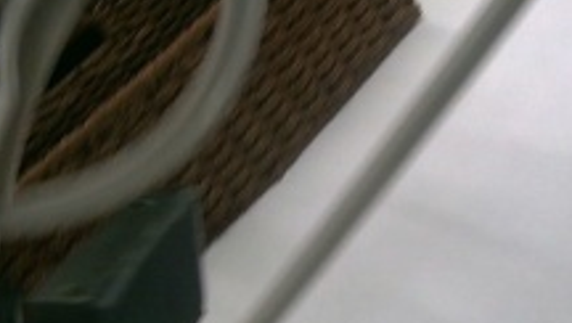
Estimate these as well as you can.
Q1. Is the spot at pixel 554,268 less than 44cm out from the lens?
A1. Yes

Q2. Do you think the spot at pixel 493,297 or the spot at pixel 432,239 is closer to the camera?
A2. spot at pixel 493,297

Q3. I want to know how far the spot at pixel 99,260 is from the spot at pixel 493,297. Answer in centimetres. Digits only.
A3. 23.3

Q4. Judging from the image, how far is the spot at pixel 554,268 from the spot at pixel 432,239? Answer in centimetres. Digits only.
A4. 6.7

